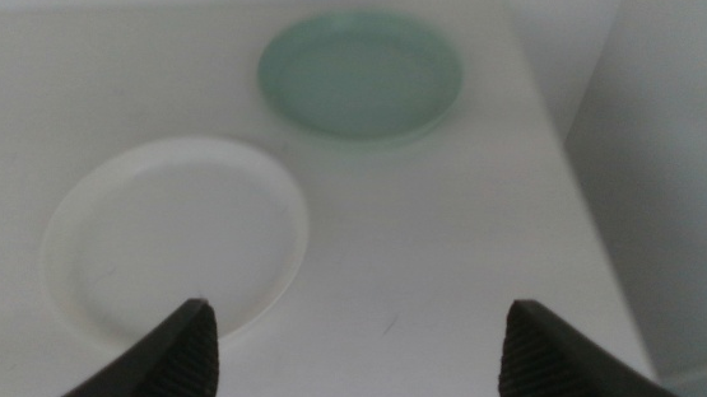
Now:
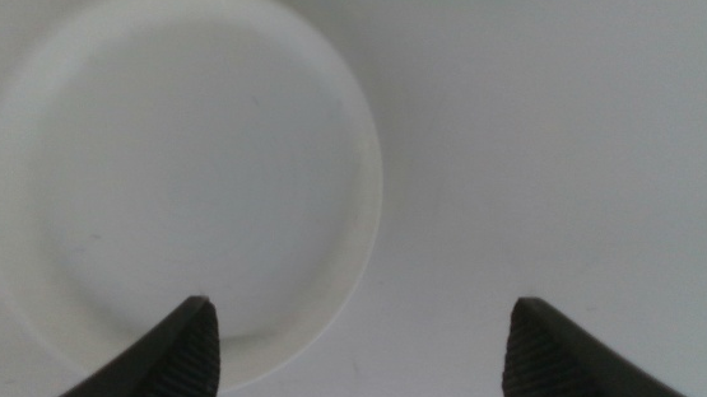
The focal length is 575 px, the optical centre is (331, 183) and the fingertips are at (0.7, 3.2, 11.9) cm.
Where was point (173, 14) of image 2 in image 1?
[194, 154]
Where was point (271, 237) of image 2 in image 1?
[235, 276]
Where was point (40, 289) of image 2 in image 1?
[63, 301]
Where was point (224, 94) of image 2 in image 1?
[218, 198]
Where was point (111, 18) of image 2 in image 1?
[155, 154]
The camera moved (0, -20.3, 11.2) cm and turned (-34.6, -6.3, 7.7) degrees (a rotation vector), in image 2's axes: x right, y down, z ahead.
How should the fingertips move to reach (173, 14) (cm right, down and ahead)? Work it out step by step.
In image 1: (194, 154)
Lens distortion: small
Corrected for the turn = (194, 154) rotated by (34.6, 6.3, -7.7) degrees = (206, -230)
Shift in y = -230 - 14 = -244 px
Pixels from centre = -230 - 183 = -413 px
Depth = (focal length * move down - pixels from centre * move ahead) / shift = (575 * (-20.3) - (-413) * 11.2) / (-244) = (-11672.5 - (-4625.6)) / (-244) = -7046.9 / (-244) = 28.9 cm
Right of the camera = (x - centre x) * depth / focal length = (173 - 331) * 28.9 / 575 = -7.9 cm
Down from the camera = (y - centre y) * depth / focal length = (14 - 183) * 28.9 / 575 = -8.5 cm
From the fingertips = (right, down, depth) - fingertips = (-7.9, -8.5, 28.9) - (0.7, 3.2, 11.9) = (-8.6, -11.7, 17.0) cm
Between the fingers? no
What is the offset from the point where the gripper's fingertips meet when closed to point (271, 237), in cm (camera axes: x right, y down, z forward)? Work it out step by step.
In image 1: (235, 276)
Lens distortion: small
Corrected for the turn = (235, 276) rotated by (34.6, 6.3, -7.7) degrees = (284, -79)
Shift in y = -79 - 237 = -316 px
Pixels from centre = -79 - 183 = -262 px
Depth = (focal length * move down - pixels from centre * move ahead) / shift = (575 * (-20.3) - (-262) * 11.2) / (-316) = (-11672.5 - (-2934.4)) / (-316) = -8738.1 / (-316) = 27.7 cm
Right of the camera = (x - centre x) * depth / focal length = (271 - 331) * 27.7 / 575 = -2.9 cm
Down from the camera = (y - centre y) * depth / focal length = (237 - 183) * 27.7 / 575 = 2.6 cm
From the fingertips = (right, down, depth) - fingertips = (-2.9, 2.6, 27.7) - (0.7, 3.2, 11.9) = (-3.6, -0.6, 15.8) cm
Between the fingers? no
